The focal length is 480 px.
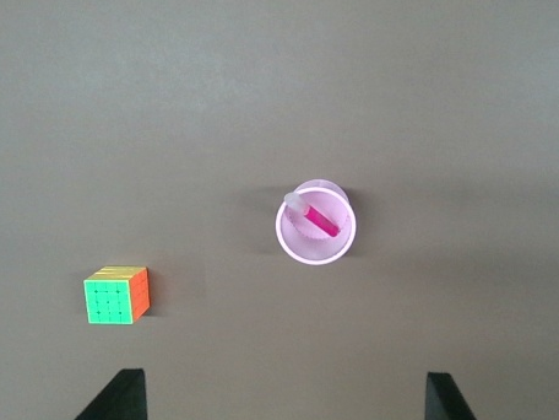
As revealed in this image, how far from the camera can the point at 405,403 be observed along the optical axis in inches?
26.15

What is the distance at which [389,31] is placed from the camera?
581 millimetres

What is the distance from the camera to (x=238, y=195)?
641 millimetres

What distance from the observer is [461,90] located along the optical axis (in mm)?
581

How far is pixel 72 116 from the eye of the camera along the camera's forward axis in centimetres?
65.0

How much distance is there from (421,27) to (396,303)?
1.176 ft

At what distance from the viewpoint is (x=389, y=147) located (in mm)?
605

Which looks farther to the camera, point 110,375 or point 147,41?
point 110,375

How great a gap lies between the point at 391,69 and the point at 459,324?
353mm

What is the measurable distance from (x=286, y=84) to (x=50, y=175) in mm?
343

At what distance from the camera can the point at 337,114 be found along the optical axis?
0.607 metres

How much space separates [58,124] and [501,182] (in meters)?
0.589

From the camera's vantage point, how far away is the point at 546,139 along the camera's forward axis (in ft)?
1.897

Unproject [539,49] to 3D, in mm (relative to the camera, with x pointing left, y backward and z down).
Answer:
(-319, -561, -197)

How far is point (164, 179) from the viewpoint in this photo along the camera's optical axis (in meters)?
0.650

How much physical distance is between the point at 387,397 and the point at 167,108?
501 mm

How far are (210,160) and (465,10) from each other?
37.0 cm

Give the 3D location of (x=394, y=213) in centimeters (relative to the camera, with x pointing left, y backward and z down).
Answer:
(-15.2, -61.9, 0.4)

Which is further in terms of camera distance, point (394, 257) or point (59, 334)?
point (59, 334)

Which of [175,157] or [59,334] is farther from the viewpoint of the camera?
[59,334]

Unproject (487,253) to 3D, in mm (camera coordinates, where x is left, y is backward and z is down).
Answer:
(-277, -612, 58)
